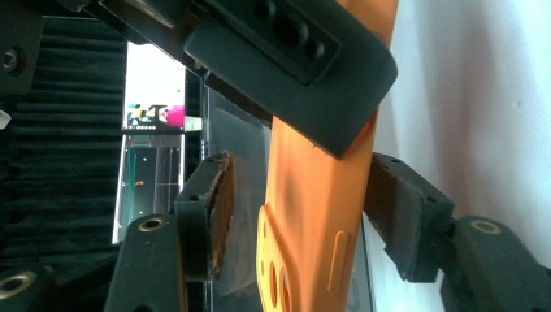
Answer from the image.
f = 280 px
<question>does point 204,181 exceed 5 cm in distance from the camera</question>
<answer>yes</answer>
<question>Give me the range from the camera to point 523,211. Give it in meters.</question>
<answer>approx. 0.097 m</answer>
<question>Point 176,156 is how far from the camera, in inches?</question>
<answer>approx. 65.6 in</answer>
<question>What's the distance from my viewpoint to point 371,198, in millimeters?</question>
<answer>approx. 113 mm</answer>
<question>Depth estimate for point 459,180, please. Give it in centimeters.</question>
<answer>approx. 12.0 cm</answer>
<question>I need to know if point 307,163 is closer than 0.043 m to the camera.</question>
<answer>no</answer>
